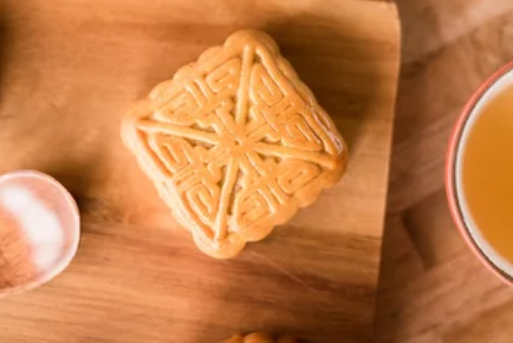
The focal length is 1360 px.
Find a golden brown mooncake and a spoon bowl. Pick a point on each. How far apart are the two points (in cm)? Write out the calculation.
Golden brown mooncake: pixel (234, 144), depth ≈ 39.8 cm
Spoon bowl: pixel (18, 233), depth ≈ 41.9 cm
Offset in the image plane ≈ 7.2 cm
Depth offset = 41.9 − 39.8 = 2.1 cm
Total distance = √(offset in the image plane² + depth offset²) = √(7.2² + 2.1²) = 7.5 cm
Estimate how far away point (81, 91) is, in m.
0.419
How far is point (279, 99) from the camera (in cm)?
39.8
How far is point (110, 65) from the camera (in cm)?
41.9
